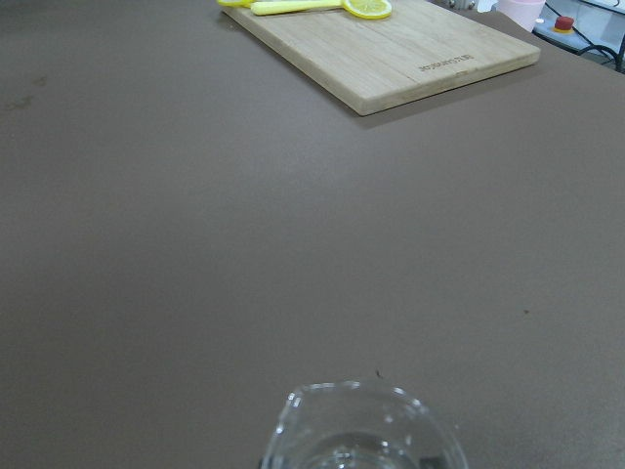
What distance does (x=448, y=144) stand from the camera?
0.378 metres

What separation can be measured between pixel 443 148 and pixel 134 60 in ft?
1.120

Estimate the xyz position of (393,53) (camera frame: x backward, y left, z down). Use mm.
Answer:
(-470, -83, -187)

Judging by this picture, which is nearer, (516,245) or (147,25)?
(516,245)

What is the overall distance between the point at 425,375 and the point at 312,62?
0.337m

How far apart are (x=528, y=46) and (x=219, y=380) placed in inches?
18.79

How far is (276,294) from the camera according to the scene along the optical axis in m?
0.258

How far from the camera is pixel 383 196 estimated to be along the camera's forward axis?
325 millimetres

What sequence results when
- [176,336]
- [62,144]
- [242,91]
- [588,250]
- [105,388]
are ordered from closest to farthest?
1. [105,388]
2. [176,336]
3. [588,250]
4. [62,144]
5. [242,91]

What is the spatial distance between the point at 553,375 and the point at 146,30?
556 millimetres

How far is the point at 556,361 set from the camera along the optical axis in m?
0.230

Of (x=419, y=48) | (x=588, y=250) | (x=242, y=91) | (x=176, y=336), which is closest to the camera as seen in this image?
(x=176, y=336)

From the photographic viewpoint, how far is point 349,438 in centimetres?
18.9

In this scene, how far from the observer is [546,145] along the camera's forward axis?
0.380 m

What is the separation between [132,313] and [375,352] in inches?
5.21

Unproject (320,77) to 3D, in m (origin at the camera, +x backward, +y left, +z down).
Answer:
(-0.443, -0.007, -0.152)

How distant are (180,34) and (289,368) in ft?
1.520

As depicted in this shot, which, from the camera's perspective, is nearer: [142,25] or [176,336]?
[176,336]

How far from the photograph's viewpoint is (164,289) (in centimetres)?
25.8

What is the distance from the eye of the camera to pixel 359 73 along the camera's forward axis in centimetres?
43.2

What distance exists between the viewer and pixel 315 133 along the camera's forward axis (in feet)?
1.262

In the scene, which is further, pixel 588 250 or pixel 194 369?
pixel 588 250

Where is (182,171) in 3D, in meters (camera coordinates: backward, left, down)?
(-0.341, 0.099, -0.046)
